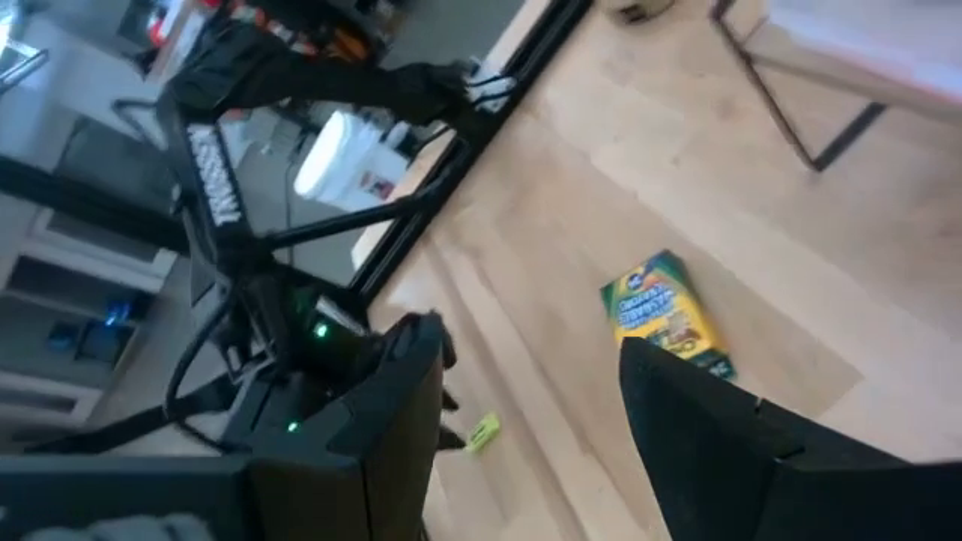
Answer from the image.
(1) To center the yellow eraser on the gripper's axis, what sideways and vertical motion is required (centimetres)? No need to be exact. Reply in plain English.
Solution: For the TCP to aim directly at the yellow eraser, the required in-plane correction is 1 centimetre to the left and 29 centimetres down.
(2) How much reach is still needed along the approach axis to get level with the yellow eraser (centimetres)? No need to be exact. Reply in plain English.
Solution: Only counting the approach direction, the yellow eraser is forward of the fingertip plane by 33 centimetres.
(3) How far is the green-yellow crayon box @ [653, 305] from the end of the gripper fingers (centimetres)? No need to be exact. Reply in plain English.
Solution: The gap between the jaw tips and the green-yellow crayon box is about 32 centimetres.
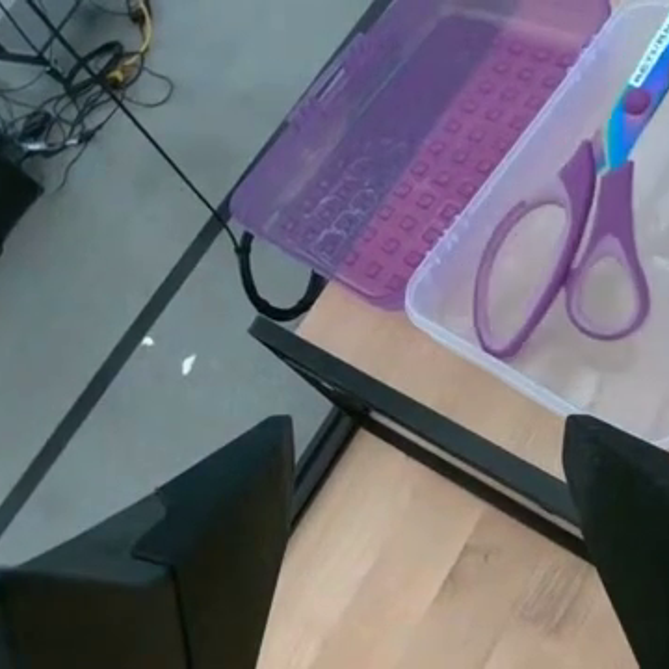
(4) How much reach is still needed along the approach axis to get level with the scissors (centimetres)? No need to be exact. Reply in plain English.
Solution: Only counting the approach direction, the scissors are forward of the fingertip plane by 19 centimetres.
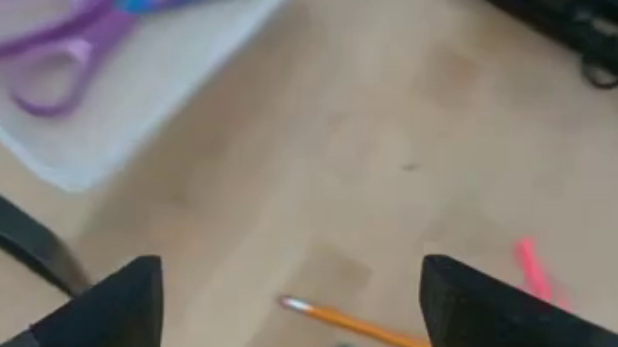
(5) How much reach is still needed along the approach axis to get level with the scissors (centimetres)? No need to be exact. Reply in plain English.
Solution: Only counting the approach direction, the scissors are forward of the fingertip plane by 19 centimetres.
